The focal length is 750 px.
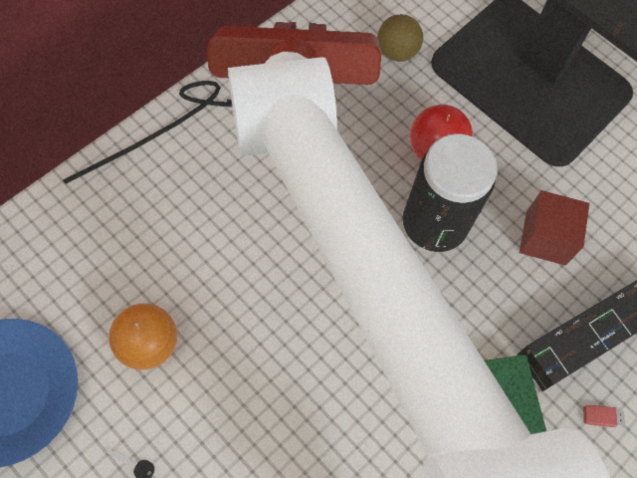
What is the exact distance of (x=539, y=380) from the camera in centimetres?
77.5

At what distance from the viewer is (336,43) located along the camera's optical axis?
25.34 inches

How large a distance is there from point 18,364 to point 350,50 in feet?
1.495

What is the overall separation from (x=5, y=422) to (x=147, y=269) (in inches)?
8.05

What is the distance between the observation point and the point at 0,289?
31.48 inches

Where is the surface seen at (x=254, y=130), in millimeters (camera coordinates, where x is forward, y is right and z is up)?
(498, -43, 72)

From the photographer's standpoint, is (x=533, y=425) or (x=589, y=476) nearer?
(x=589, y=476)

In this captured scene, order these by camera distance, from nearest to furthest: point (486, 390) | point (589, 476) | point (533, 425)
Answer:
point (589, 476) < point (486, 390) < point (533, 425)

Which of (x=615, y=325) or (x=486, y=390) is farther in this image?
(x=615, y=325)

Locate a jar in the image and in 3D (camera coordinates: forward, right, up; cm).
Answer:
(449, 192), at (71.6, 12.6, 4.5)

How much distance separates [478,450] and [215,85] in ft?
2.223

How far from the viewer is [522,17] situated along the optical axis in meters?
0.968

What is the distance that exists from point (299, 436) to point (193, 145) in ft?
1.167

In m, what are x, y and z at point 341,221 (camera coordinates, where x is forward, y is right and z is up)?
(0.420, 0.013, 0.010)

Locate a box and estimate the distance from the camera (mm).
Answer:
(601, 328), 775 mm

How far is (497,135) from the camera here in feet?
2.973

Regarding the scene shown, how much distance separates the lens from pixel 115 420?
29.57 inches

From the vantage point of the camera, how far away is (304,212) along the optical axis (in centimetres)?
44.9

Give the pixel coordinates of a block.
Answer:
(554, 228)

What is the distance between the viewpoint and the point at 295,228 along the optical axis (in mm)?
844
